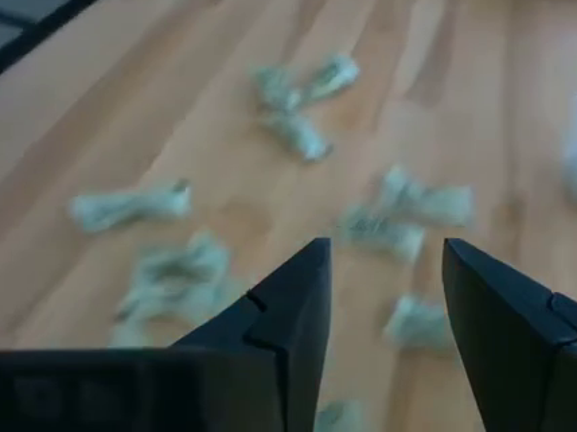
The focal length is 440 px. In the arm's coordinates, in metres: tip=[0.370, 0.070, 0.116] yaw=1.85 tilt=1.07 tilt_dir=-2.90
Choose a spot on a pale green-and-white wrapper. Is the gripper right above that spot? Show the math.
Pale green-and-white wrapper: pixel (102, 210)
Going straight down, the gripper lands at: (357, 401)
Error right in the image ≈ -0.145 m
Error up in the image ≈ 0.093 m
Image right, in the arm's axes = (cos(yaw), sin(yaw)) = (cos(1.85), sin(1.85)) = (-0.276, 0.961)
Image up, in the arm's axes = (-sin(yaw), cos(yaw)) = (-0.961, -0.276)
Move = error right × image right + error up × image up = -0.145 × (-0.276, 0.961) + 0.093 × (-0.961, -0.276) = (-0.049, -0.165) m
New position = tip + move = (0.370, 0.070) + (-0.049, -0.165) = (0.321, -0.095) m
Length of the move = √((-0.049)² + (-0.165)²) = 0.172 m
Lined up (within 0.02 m)? 0.172 ≥ 0.02, so no
